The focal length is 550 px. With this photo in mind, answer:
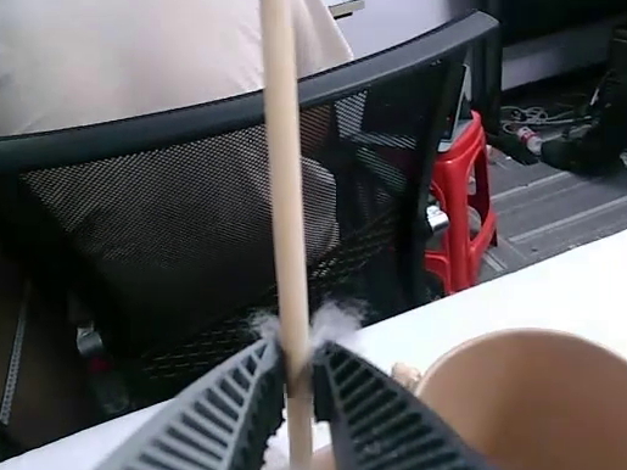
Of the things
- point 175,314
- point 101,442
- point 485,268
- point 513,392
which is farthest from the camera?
point 485,268

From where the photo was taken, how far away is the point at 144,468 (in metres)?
0.08

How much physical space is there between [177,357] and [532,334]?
51.4 cm

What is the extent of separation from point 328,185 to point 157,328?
0.789 ft

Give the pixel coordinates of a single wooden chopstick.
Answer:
(279,132)

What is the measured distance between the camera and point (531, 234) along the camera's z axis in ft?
3.92

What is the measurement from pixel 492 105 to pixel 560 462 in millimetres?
1473

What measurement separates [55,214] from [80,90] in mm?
182

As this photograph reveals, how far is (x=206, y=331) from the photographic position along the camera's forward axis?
2.038 ft

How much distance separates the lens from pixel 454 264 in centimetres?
104.6

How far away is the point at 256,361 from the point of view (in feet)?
0.37

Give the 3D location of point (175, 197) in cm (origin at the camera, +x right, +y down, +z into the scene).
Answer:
(-12.5, -3.4, 50.0)

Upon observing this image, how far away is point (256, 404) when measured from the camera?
0.337 feet

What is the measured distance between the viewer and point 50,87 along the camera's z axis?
0.59 meters

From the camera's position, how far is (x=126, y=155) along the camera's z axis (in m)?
0.44

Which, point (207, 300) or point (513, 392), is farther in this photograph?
point (207, 300)

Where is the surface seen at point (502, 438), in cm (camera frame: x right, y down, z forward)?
(6.9, 7.5, 20.5)

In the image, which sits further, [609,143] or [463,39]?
[609,143]
